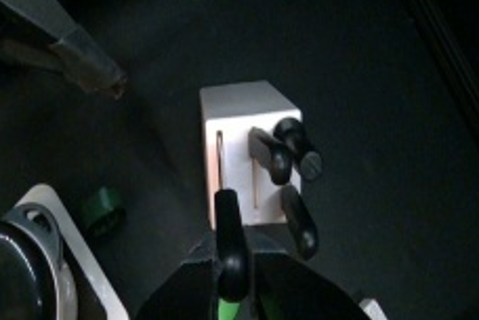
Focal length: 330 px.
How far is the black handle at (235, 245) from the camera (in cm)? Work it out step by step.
Physical size ≈ 1.1 cm
Edges: (218, 246), (247, 245)
Apparent size = √((247 - 218)² + (246 - 245)²) = 29 px
Distance = focal length · physical size / apparent size = 330 · 1.1 / 29 = 12.5 cm
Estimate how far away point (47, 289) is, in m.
0.26
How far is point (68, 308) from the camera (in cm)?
28.6
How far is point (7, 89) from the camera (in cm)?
38.9
